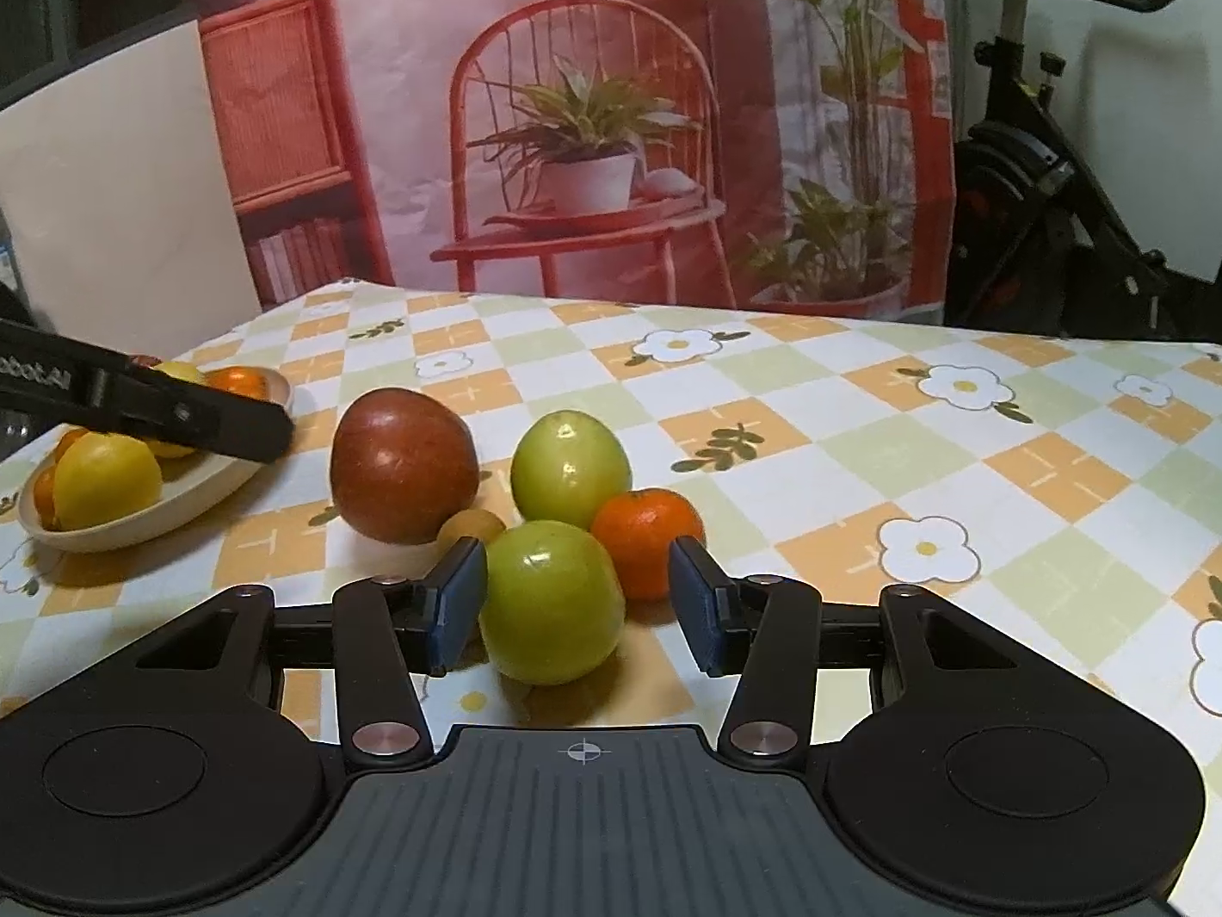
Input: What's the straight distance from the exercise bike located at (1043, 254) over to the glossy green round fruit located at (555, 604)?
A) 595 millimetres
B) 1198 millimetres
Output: B
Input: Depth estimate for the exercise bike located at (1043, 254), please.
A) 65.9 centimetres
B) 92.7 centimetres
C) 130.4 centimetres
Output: B
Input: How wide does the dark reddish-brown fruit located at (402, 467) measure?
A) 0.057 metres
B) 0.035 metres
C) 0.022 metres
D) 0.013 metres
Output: A
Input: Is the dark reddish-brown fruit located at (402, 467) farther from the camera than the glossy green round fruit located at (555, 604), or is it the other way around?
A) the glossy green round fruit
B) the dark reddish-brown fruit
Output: B
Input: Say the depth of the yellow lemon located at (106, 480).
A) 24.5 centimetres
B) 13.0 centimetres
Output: A
